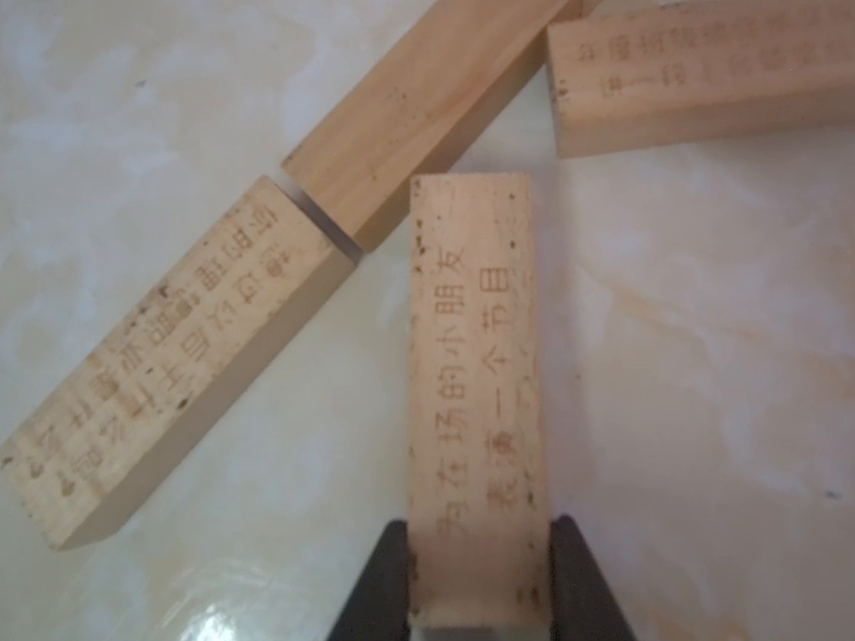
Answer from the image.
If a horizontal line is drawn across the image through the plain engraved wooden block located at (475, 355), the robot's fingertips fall below it.
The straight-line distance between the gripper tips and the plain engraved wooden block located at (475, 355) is 0.034 m.
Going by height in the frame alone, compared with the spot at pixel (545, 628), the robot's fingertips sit higher.
